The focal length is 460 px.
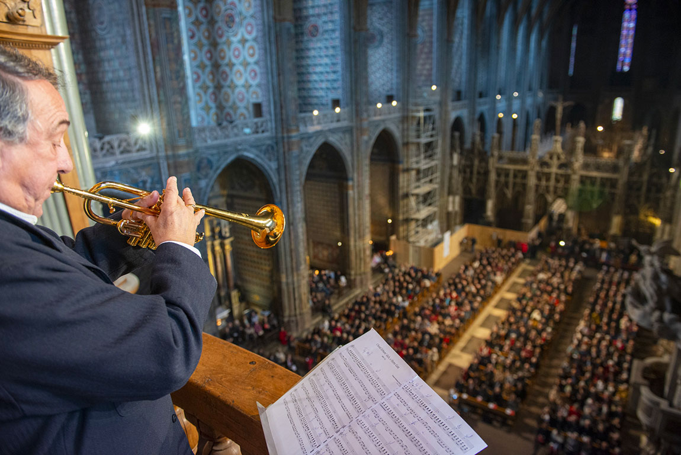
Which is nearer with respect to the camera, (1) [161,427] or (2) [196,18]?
(1) [161,427]

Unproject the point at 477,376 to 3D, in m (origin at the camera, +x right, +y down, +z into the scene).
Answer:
(3.66, 3.98, 12.17)

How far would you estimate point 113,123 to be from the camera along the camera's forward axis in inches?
475

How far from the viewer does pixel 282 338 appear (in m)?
14.9

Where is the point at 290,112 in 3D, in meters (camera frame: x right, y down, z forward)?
(-1.58, -3.61, 14.38)

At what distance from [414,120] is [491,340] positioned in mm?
11198

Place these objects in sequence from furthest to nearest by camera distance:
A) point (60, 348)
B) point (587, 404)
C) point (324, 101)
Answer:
1. point (324, 101)
2. point (587, 404)
3. point (60, 348)

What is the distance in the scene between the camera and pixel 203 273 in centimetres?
151

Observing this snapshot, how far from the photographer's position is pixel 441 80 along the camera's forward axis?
23516mm

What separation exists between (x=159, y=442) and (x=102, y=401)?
382 mm

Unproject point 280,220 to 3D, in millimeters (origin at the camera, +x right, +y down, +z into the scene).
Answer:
(-341, -42, 2607)

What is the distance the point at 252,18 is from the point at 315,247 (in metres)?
10.3

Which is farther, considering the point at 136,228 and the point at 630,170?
the point at 630,170

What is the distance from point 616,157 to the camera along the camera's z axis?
110 feet

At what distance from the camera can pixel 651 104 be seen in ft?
113

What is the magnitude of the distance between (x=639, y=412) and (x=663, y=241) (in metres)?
4.23

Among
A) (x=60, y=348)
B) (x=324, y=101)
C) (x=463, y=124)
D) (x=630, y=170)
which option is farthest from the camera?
(x=463, y=124)

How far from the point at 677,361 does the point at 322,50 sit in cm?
1454

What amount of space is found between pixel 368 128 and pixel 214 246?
24.8ft

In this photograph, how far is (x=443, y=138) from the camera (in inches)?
947

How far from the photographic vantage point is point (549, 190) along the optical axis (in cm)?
2306

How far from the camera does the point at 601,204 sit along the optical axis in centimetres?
2244

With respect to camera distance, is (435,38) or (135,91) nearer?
(135,91)
